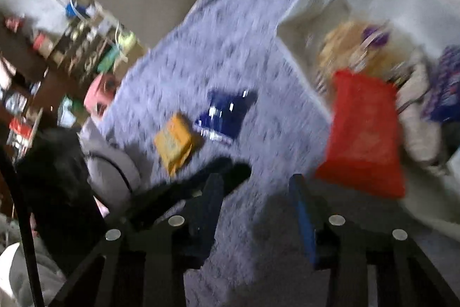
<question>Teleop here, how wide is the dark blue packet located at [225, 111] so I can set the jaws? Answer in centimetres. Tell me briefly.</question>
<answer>Just about 5.4 cm.</answer>
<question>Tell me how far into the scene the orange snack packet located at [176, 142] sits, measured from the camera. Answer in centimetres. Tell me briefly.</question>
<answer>Roughly 32.7 cm.</answer>
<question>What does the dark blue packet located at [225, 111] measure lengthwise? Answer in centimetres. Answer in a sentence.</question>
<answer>I'd guess 8.0 cm.</answer>
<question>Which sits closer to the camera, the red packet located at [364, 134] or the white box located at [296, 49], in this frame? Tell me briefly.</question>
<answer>The red packet, by the look of it.</answer>
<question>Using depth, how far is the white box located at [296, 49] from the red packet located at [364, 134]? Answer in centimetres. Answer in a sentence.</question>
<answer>The distance is about 14.0 cm.</answer>
